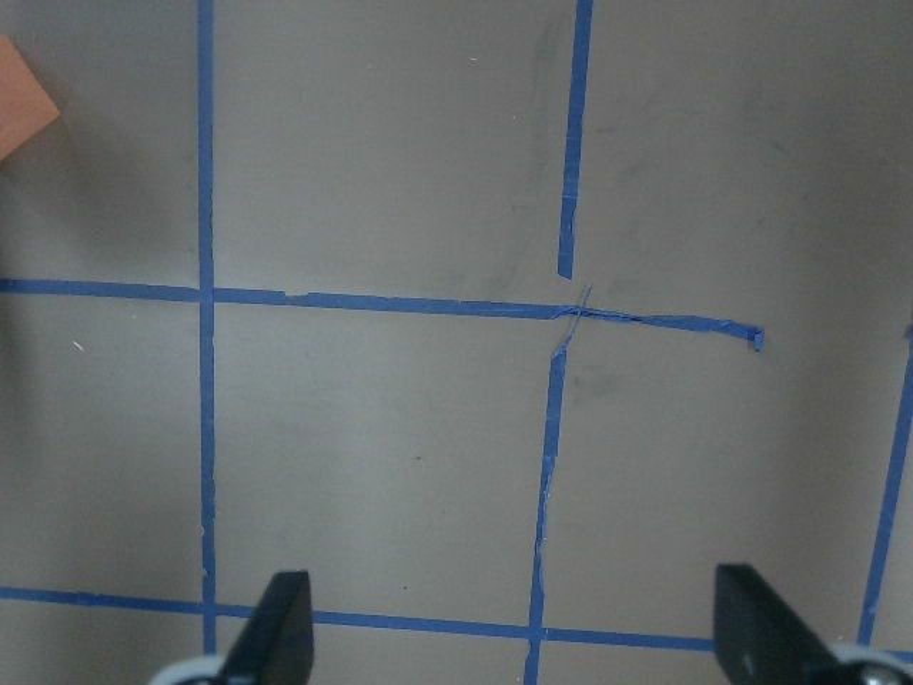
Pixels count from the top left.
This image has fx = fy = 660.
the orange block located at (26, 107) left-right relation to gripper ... Left.
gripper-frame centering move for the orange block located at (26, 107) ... Left by 28.6 centimeters and up by 17.9 centimeters.
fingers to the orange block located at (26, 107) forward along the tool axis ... 27.0 centimeters.
